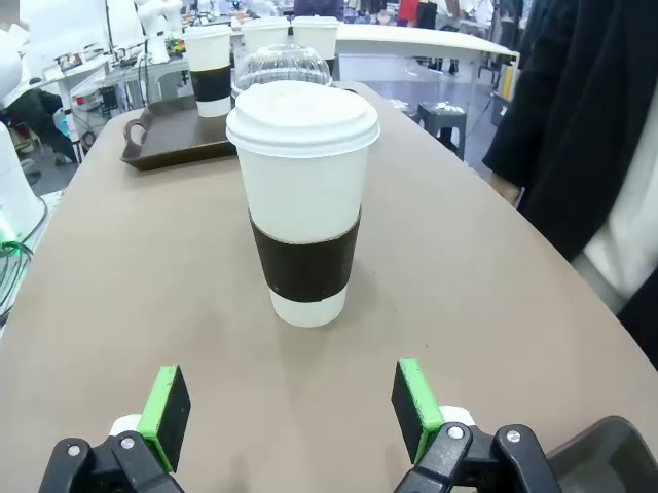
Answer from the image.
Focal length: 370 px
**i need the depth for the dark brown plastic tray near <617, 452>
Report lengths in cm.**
Roughly 17.5 centimeters.

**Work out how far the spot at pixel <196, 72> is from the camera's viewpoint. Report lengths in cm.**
I'd estimate 56.8 centimeters.

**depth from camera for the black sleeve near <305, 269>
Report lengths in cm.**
I'd say 24.0 centimeters.

